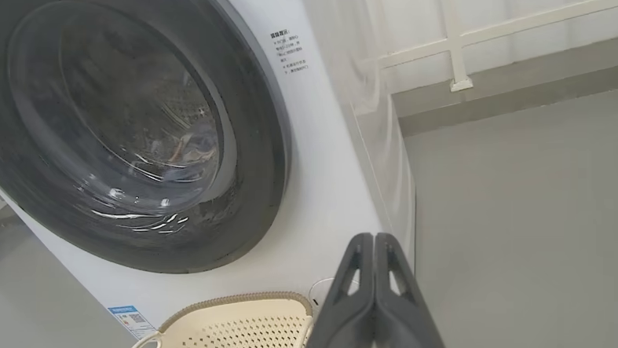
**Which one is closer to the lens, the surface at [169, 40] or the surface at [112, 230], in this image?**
the surface at [169, 40]

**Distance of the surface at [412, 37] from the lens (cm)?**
116.0 cm

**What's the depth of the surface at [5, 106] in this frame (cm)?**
54.7 cm

